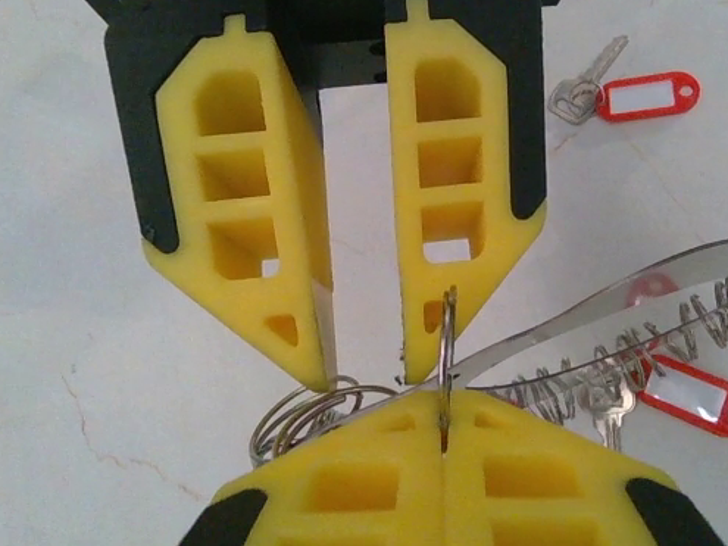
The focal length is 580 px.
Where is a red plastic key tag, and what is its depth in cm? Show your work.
Position in the image: (665, 93)
Edge pixels: (597, 103), (699, 89)
Size in pixels = √((699 − 597)² + (103 − 89)²) = 103 px
Real size ≈ 4.7 cm
Distance from the camera = focal length × real size / size in pixels = 580 × 4.7 / 103 = 26.5 cm
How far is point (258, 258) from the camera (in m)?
0.109
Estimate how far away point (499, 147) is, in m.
0.097
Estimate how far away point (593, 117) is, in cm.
29.2
